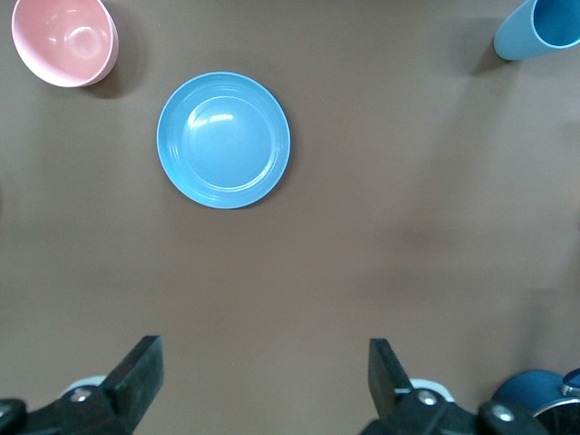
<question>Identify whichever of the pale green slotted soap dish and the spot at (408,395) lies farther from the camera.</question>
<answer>I'd need a view that shows the pale green slotted soap dish, and this one doesn't.</answer>
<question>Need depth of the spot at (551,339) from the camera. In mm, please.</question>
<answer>591 millimeters</answer>
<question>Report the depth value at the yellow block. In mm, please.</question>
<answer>I don't see any yellow block in this image.</answer>
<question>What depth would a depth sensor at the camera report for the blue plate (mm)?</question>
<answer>536 millimeters</answer>
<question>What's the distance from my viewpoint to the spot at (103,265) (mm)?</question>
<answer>582 millimeters</answer>
